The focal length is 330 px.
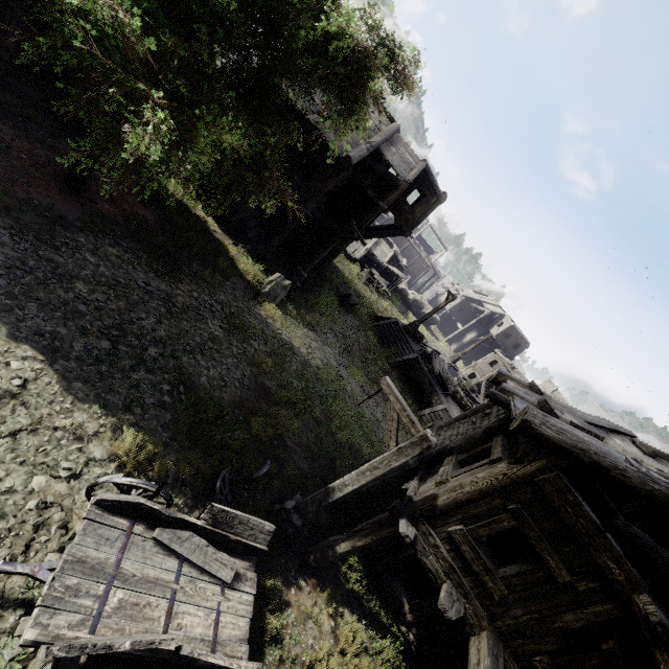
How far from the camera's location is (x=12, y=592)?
161 inches

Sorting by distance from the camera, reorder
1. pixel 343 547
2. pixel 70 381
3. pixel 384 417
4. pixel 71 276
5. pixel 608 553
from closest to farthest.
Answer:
1. pixel 608 553
2. pixel 70 381
3. pixel 343 547
4. pixel 71 276
5. pixel 384 417

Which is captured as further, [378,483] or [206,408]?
[378,483]

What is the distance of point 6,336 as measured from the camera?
5.99 m

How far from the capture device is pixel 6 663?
367 cm

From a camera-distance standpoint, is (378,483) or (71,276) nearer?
(71,276)

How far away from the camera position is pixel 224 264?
14.4 m

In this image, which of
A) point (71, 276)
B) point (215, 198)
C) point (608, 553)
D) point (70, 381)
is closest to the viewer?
point (608, 553)

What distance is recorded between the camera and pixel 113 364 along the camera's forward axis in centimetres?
713

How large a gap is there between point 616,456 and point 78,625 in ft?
25.0

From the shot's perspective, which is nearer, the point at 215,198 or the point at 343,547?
the point at 343,547

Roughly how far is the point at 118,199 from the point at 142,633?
492 inches

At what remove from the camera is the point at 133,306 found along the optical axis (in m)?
8.87

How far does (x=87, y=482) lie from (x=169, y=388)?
2.77 m

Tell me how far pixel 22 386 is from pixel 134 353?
2.35 meters

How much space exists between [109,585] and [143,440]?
266cm

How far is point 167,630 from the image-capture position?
4363 mm

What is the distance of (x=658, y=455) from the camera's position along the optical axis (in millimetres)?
8625

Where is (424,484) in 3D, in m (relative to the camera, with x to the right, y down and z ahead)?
(2.12, 3.52, 7.84)

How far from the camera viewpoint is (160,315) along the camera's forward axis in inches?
372

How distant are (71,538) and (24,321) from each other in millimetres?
4164

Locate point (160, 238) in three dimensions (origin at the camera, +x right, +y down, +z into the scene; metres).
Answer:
(-6.11, -3.36, 11.74)

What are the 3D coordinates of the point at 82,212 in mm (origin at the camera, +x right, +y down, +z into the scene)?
(-7388, -3564, 9789)
